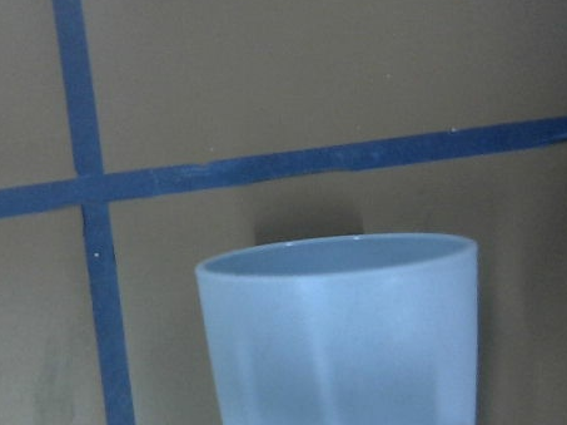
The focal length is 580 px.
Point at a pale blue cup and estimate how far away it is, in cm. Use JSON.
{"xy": [341, 339], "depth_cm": 13.6}
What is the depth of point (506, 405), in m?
0.211
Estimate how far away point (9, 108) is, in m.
0.204
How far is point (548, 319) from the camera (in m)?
0.210
